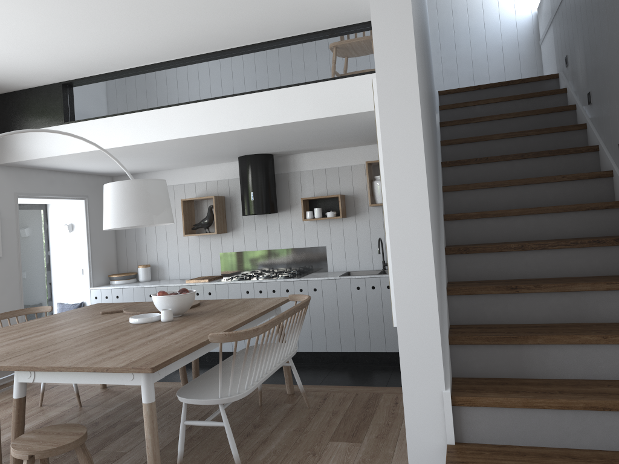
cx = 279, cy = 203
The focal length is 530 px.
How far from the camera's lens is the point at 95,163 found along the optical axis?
18.9ft

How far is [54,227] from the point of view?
6.71 metres

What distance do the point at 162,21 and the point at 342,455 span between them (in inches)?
121

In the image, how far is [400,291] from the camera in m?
2.28

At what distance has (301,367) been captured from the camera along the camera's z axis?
547cm

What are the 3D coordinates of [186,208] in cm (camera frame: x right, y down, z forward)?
(-112, 7, 651)

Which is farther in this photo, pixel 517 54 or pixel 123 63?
pixel 517 54

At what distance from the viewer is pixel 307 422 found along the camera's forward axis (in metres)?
3.57

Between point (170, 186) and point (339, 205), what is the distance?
7.48 ft

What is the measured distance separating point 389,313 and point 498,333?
115 inches

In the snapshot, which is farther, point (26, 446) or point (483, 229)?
point (483, 229)

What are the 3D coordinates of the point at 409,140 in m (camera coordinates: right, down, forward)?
(0.56, -0.27, 2.28)

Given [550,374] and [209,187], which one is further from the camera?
[209,187]

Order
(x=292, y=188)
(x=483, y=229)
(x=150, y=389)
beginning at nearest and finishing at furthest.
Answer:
(x=150, y=389) < (x=483, y=229) < (x=292, y=188)

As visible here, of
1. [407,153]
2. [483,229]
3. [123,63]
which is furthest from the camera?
[123,63]

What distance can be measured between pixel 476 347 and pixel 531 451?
0.49m

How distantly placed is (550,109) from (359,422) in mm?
2722

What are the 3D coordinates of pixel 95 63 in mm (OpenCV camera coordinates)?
(-1583, -1206, 4612)

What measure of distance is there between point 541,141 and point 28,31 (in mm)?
3768

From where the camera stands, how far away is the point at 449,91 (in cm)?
486

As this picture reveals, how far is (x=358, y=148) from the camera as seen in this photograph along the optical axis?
6.05 metres

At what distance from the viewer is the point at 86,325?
3.67 metres

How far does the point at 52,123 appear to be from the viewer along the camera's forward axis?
5080 millimetres
